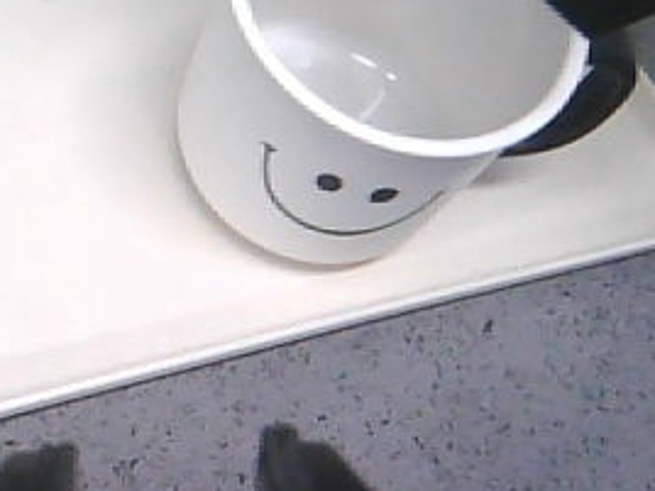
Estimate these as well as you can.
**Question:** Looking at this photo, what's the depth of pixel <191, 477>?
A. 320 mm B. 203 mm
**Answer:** A

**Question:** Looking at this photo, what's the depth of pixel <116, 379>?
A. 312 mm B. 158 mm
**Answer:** A

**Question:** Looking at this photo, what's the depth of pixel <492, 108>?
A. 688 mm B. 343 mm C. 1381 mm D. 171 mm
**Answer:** B

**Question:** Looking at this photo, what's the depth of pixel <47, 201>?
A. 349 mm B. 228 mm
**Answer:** A

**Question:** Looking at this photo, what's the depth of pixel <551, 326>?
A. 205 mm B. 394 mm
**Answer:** B

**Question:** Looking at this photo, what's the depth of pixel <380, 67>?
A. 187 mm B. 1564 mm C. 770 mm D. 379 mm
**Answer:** D

